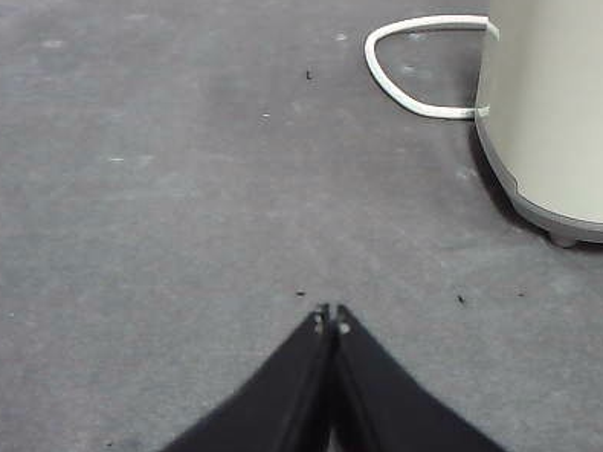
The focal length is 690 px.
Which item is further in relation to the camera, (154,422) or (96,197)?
(96,197)

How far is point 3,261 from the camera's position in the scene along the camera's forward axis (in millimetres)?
343

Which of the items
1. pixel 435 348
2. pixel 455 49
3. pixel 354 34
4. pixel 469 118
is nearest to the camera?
pixel 435 348

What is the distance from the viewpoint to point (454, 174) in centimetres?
39.5

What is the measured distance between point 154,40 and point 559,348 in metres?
0.42

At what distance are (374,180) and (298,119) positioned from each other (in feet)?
0.29

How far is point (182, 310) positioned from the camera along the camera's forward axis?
0.31 metres

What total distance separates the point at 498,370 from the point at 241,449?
0.705ft

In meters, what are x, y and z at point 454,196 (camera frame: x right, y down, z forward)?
(0.084, -0.016, 0.378)

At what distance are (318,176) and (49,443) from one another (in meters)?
0.20

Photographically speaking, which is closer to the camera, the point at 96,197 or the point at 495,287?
the point at 495,287

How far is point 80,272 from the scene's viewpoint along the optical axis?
335mm

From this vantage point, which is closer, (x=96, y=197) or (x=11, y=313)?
(x=11, y=313)

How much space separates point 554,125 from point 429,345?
11.1 cm

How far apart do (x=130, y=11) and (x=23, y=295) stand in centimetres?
39.0

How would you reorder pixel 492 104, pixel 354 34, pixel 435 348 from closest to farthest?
1. pixel 435 348
2. pixel 492 104
3. pixel 354 34

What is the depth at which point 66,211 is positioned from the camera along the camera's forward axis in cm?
37.7

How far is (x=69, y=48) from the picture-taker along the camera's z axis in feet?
1.85

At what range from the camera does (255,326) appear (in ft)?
0.99

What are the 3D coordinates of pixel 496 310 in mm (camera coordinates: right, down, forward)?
(86, 37, 305)

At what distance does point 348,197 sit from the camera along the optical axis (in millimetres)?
379

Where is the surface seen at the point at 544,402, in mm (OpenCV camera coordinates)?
(92, 67, 265)

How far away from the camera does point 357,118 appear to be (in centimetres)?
45.5
